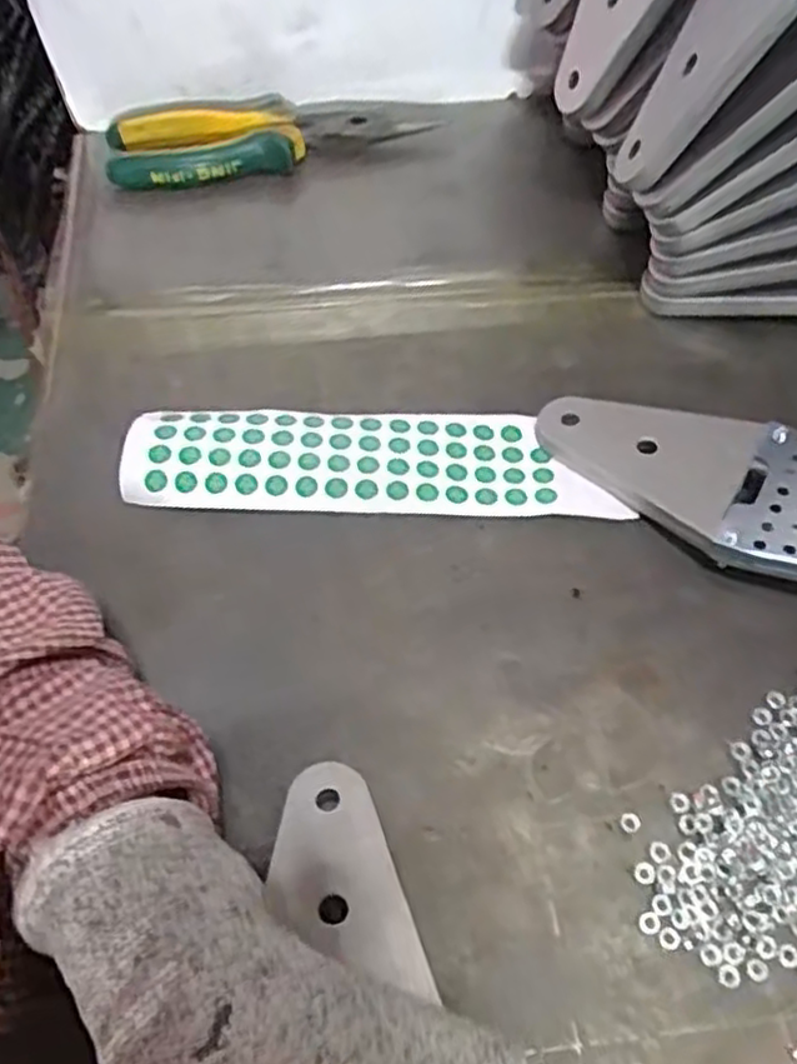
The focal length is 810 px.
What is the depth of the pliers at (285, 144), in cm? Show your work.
Edges: (108, 151), (437, 125)
Actual size across the view ≈ 19.3 cm
Apparent size = √((437 - 108)² + (151 - 125)²) = 330 px
Distance = focal length × actual size / apparent size = 810 × 19.3 / 330 = 47.4 cm
